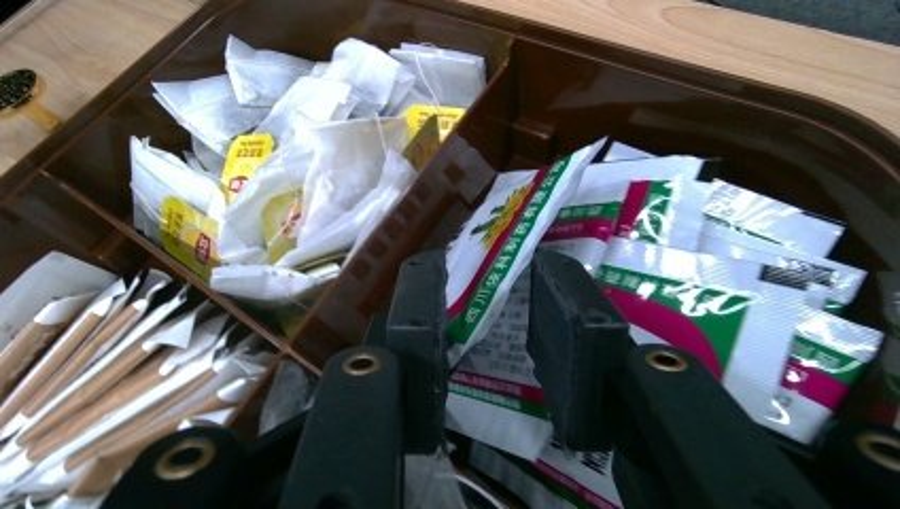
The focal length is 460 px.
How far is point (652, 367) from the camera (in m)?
0.067
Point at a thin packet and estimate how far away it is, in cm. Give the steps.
Pixel: (835, 346)
Edges: (800, 442), (844, 320)
Span in pixels = sqrt((844 - 800)**2 + (442 - 320)**2) = 130 px
Real span ~ 3.2 cm
Depth = focal length * real span / span in pixels = 460 * 3.2 / 130 = 11.3 cm
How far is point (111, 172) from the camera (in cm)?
17.9
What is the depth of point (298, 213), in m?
0.149
